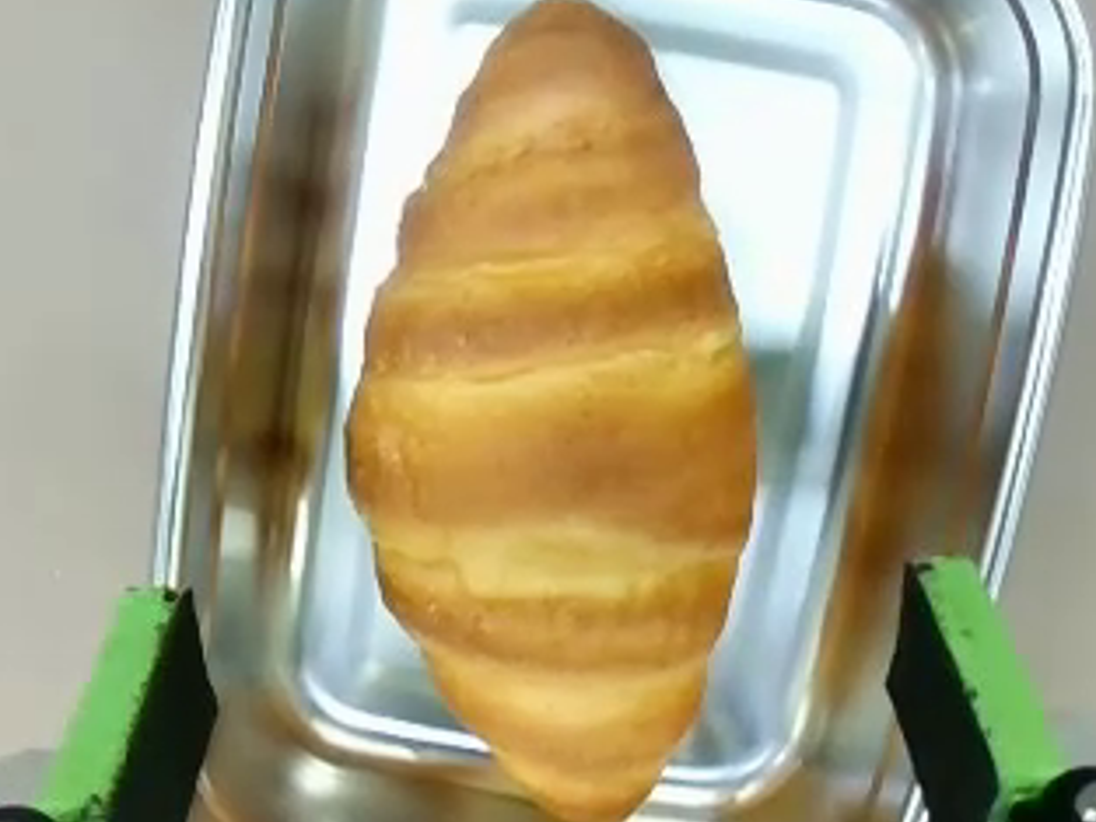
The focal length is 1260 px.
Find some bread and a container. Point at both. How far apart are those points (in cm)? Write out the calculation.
Bread: at (548, 442), depth ≈ 18.4 cm
Container: at (870, 43), depth ≈ 22.0 cm
Gap across the image ≈ 9.0 cm
Depth gap = 22.0 − 18.4 = 3.6 cm
Distance = √(gap across the image² + depth gap²) = √(9.0² + 3.6²) = 9.7 cm
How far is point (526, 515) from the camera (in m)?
0.187
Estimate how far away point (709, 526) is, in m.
0.191
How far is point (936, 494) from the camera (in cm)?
20.0
